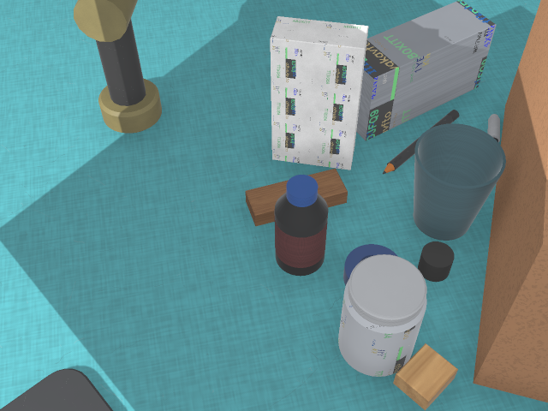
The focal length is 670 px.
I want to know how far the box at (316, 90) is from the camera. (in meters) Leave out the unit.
0.721
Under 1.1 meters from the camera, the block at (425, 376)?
yes
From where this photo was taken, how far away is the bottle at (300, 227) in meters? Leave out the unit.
0.649
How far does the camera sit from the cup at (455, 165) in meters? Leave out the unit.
0.740
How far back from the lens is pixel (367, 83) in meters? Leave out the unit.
0.775
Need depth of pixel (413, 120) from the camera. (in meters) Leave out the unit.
0.860
